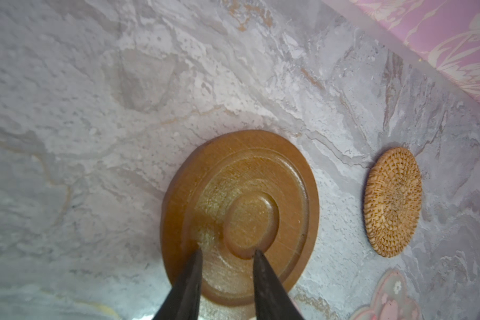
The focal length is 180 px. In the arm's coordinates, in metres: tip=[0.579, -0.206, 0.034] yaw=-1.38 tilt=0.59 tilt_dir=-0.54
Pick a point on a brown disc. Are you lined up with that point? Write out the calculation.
Brown disc: pixel (241, 200)
Spot straight below the gripper: (217, 249)
Offset right in the picture: about 0.014 m
Offset up in the picture: about 0.026 m
Picture right, in the arm's axes = (cos(yaw), sin(yaw)) = (cos(-1.38), sin(-1.38)) = (0.190, -0.982)
Picture up, in the arm's axes = (-sin(yaw), cos(yaw)) = (0.982, 0.190)
Move = offset right * picture right + offset up * picture up = 0.014 * (0.190, -0.982) + 0.026 * (0.982, 0.190) = (0.028, -0.009) m
New position = tip + move = (0.579, -0.206) + (0.028, -0.009) = (0.607, -0.215) m
Distance to move = sqrt(0.028^2 + (-0.009)^2) = 0.029 m
Lined up (within 0.02 m)? 0.029 >= 0.02, so no
